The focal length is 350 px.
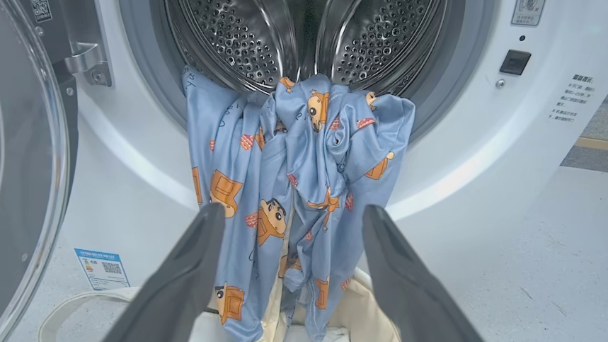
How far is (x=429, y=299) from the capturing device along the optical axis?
0.230 ft

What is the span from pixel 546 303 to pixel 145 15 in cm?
87.1

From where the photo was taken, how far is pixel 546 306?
69.0 centimetres

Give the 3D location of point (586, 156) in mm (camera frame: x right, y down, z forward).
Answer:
(960, -49, 1147)

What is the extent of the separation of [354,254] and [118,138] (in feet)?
0.981

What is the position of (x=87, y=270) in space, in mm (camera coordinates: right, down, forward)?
(-336, 154, 522)

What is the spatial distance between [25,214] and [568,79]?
0.473 meters

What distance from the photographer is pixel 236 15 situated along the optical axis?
690 mm

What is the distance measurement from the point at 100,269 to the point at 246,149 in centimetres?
33.4

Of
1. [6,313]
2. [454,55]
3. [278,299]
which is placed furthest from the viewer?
[278,299]

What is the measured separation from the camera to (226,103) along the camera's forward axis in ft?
1.314

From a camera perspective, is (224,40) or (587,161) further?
(587,161)

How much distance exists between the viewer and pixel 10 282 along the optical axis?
240 millimetres

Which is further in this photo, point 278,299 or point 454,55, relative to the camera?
point 278,299

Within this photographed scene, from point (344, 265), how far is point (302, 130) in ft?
0.548

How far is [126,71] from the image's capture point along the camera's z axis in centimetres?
35.6

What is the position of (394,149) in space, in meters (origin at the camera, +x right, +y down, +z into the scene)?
(0.092, -0.021, 0.353)

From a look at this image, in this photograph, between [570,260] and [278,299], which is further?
[570,260]

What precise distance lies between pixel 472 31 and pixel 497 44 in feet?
0.100

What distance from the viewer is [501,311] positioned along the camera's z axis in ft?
2.200

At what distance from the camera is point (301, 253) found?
0.403 metres

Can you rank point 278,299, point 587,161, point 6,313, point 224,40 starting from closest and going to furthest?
1. point 6,313
2. point 278,299
3. point 224,40
4. point 587,161

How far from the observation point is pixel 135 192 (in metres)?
0.420
